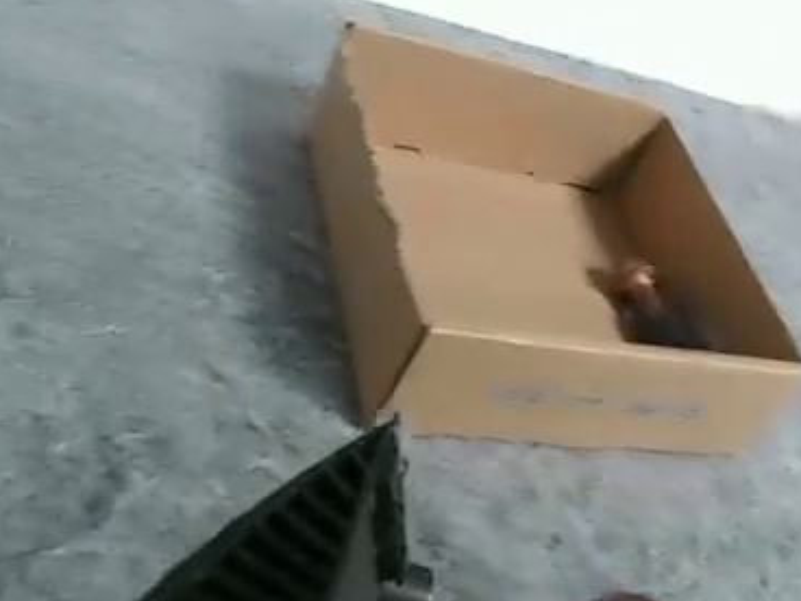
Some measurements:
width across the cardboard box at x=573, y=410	165 mm
